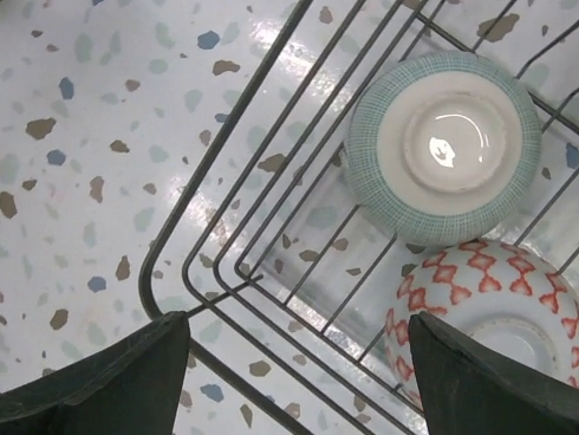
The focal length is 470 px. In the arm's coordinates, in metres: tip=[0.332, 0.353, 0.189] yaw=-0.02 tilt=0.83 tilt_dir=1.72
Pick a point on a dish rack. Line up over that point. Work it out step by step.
Dish rack: at (304, 274)
Going straight down, the gripper lands at: (345, 273)
Offset right in the picture ≈ -0.029 m
Offset up in the picture ≈ -0.002 m
Picture right, in the arm's axes = (cos(yaw), sin(yaw)) = (cos(-0.02), sin(-0.02)) = (1.000, -0.020)
Picture up, in the arm's axes = (-sin(yaw), cos(yaw)) = (0.020, 1.000)
Move = offset right · picture right + offset up · picture up = -0.029 · (1.000, -0.020) + (-0.002) · (0.020, 1.000) = (-0.029, -0.001) m
Target = tip + move = (0.332, 0.353) + (-0.029, -0.001) = (0.303, 0.352) m
Length of the move = √((-0.029)² + (-0.001)²) = 0.029 m
Already lined up (within 0.02 m)? 0.029 ≥ 0.02, so no
